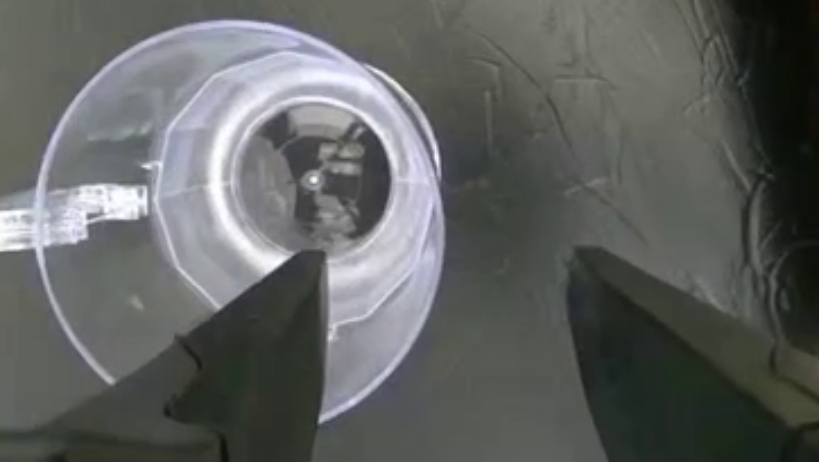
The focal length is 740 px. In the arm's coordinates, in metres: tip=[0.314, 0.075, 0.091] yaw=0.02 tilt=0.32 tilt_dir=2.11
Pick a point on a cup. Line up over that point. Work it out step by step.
Cup: at (245, 150)
Going straight down, the gripper lands at: (473, 195)
Offset right in the picture ≈ -0.041 m
Offset up in the picture ≈ 0.016 m
Picture right, in the arm's axes = (cos(yaw), sin(yaw)) = (cos(0.02), sin(0.02)) = (1.000, 0.020)
Picture up, in the arm's axes = (-sin(yaw), cos(yaw)) = (-0.020, 1.000)
Move = offset right * picture right + offset up * picture up = -0.041 * (1.000, 0.020) + 0.016 * (-0.020, 1.000) = (-0.041, 0.015) m
Goal = tip + move = (0.314, 0.075) + (-0.041, 0.015) = (0.273, 0.090) m
Distance to move = sqrt((-0.041)^2 + 0.015^2) = 0.044 m
Already lined up (within 0.02 m)? 0.044 >= 0.02, so no
